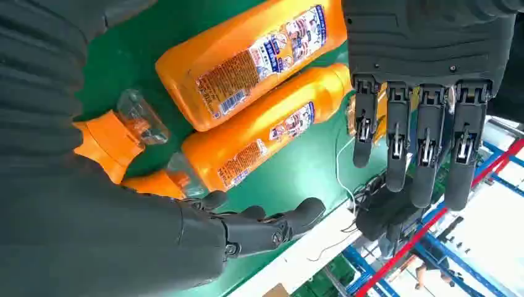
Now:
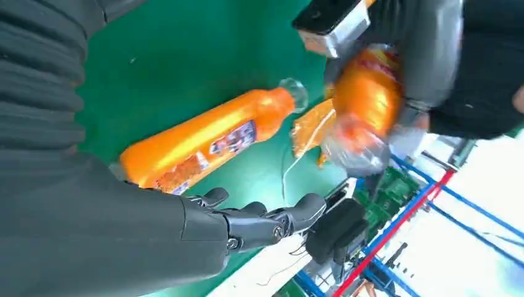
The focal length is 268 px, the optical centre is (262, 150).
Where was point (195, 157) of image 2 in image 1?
[255, 144]
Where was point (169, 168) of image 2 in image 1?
[230, 157]
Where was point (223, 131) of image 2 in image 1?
[282, 116]
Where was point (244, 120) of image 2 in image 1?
[303, 103]
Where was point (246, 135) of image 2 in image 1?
[304, 118]
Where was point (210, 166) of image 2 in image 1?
[269, 152]
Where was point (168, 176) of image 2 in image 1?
[230, 165]
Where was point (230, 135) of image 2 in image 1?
[288, 120]
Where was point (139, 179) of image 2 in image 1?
[206, 171]
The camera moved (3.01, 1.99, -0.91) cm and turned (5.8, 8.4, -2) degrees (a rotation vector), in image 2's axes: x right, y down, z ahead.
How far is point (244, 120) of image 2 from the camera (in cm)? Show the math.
Match in image 1: (303, 103)
Lens distortion: small
Without the rotation = (303, 103) rotated by (-5.8, -8.4, 2) degrees = (264, 132)
Parallax in x = 264 - 244 = 20 px
Pixels from centre = 264 - 262 = 2 px
Depth = (focal length * move right - pixels from centre * move ahead) / parallax = (268 * 3.01 - 2 * (-0.91)) / 20 = (806.68 - (-1.82)) / 20 = 808.5 / 20 = 40.4 cm
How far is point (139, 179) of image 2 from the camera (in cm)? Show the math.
Match in image 1: (206, 171)
Lens distortion: small
Without the rotation = (206, 171) rotated by (-5.8, -8.4, 2) degrees = (161, 197)
Parallax in x = 161 - 139 = 22 px
Pixels from centre = 161 - 262 = -101 px
Depth = (focal length * move right - pixels from centre * move ahead) / parallax = (268 * 3.01 - (-101) * (-0.91)) / 22 = (806.68 - 91.91) / 22 = 714.77 / 22 = 32.5 cm
